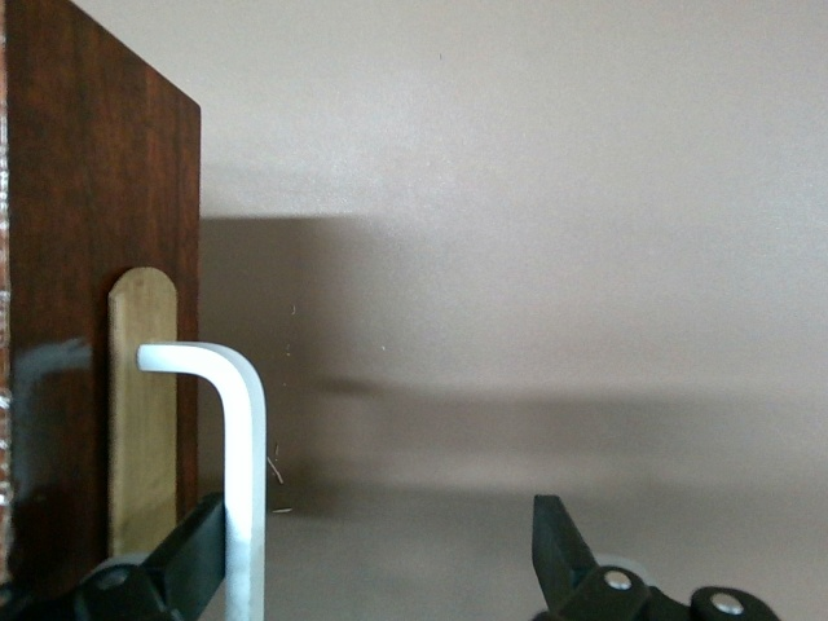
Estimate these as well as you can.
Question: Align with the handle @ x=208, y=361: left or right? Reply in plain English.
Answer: Aligning the TCP with the handle @ x=208, y=361 requires a shift to the left.

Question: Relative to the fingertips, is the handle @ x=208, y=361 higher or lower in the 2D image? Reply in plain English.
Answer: The handle @ x=208, y=361 is higher in the 2D image.

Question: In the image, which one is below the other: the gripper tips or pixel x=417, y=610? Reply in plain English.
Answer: Pixel x=417, y=610 appears below the gripper tips in the image.

